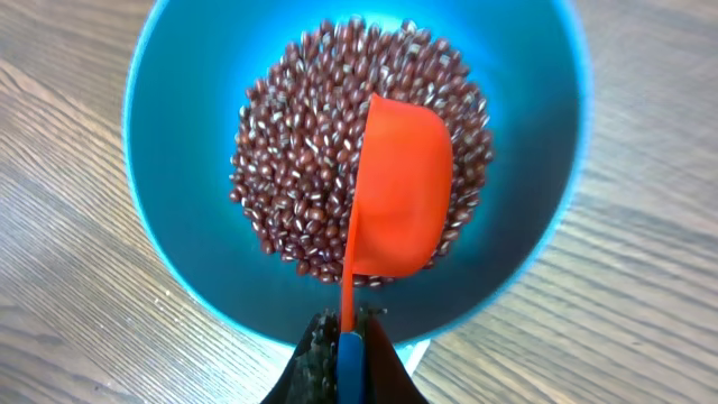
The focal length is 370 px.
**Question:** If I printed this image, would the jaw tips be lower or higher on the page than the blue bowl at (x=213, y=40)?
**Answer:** The jaw tips are lower in the image.

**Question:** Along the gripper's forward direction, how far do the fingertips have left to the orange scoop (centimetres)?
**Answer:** Approx. 2.8 cm.

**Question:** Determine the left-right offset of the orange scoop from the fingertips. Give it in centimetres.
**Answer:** Approximately 1.4 cm to the right.

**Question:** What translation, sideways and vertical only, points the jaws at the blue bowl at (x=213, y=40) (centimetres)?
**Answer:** Move 6.6 cm to the left and 6.9 cm up.

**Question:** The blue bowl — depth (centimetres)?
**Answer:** Around 16.5 cm.

